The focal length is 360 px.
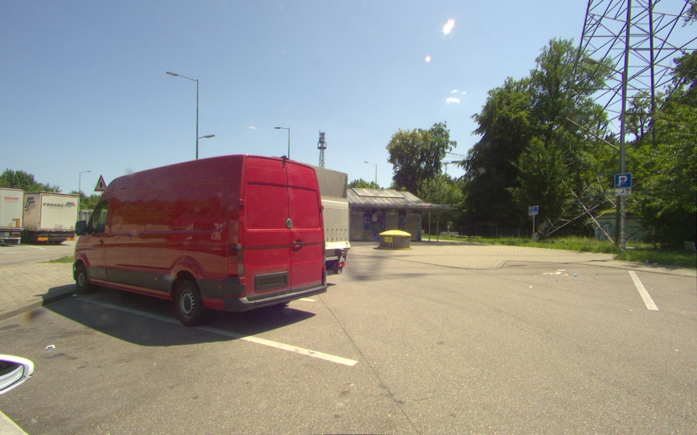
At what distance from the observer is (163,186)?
611cm

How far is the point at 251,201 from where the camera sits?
502 centimetres

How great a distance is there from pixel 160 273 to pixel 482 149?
51137 millimetres

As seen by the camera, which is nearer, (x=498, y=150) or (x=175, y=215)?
(x=175, y=215)

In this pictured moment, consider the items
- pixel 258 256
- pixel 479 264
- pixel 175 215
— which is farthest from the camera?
pixel 479 264

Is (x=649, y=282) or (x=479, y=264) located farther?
(x=479, y=264)

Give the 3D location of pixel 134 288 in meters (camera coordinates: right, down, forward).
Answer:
(-3.91, 1.13, 6.51)

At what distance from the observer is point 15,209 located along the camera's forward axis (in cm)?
2516

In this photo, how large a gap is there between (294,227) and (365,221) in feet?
78.5

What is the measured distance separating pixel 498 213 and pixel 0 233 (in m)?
51.1

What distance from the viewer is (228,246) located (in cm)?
494

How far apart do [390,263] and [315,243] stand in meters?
9.04

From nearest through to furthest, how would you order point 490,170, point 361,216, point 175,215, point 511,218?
point 175,215, point 361,216, point 511,218, point 490,170

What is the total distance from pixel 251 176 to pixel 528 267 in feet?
38.9

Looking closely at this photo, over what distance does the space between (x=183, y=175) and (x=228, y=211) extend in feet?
4.59

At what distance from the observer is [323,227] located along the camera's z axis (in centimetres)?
626

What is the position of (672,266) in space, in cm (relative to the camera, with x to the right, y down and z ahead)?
(1189, 151, 1308)

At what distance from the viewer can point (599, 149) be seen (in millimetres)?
52297

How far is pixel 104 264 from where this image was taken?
7347 mm

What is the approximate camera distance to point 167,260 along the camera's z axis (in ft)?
18.9

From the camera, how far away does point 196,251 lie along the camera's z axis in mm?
5312

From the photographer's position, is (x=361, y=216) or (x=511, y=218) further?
(x=511, y=218)

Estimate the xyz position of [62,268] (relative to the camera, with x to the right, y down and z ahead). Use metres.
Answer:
(-9.40, 1.38, 11.68)
